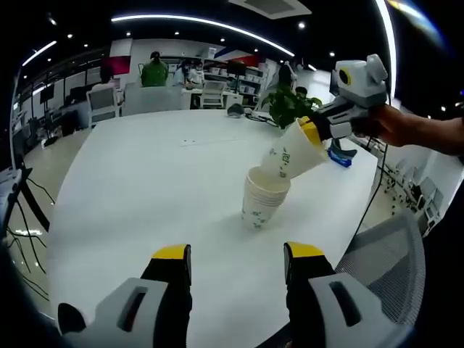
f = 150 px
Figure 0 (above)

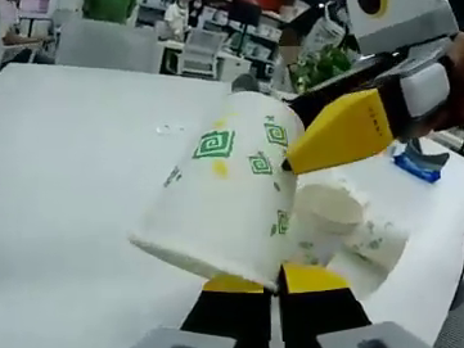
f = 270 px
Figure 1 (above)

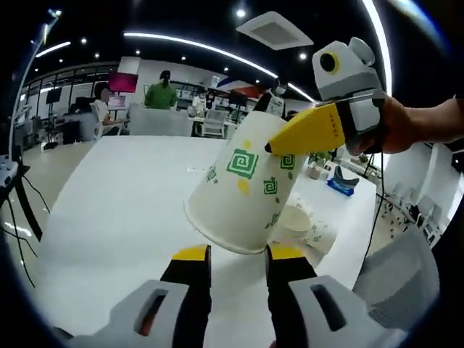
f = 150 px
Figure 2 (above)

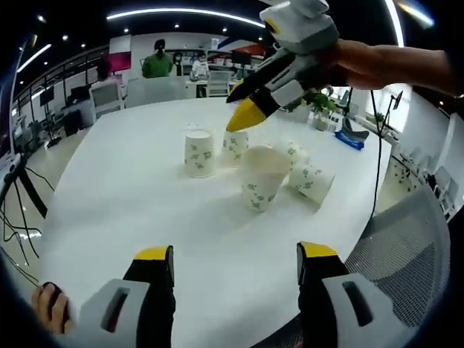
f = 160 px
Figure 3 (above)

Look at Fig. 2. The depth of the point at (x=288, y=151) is 3.1 inches.
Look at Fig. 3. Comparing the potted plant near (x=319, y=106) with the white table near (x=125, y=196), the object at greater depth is the potted plant.
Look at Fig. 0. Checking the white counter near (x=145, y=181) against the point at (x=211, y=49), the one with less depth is the white counter near (x=145, y=181).
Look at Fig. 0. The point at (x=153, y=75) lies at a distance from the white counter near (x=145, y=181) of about 86.9 inches.
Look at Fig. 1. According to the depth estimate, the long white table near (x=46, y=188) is 12.0 inches from the camera.
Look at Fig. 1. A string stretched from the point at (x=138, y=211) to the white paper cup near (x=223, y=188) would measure 10.4 inches.
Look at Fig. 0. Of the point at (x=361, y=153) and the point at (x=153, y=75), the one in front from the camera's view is the point at (x=361, y=153).
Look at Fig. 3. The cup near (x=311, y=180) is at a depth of 10.6 inches.
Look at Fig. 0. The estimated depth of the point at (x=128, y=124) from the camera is 26.6 inches.
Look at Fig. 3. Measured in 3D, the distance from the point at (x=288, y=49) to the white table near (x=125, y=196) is 14.3 inches.
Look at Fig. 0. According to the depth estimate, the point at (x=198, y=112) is 40.1 inches from the camera.
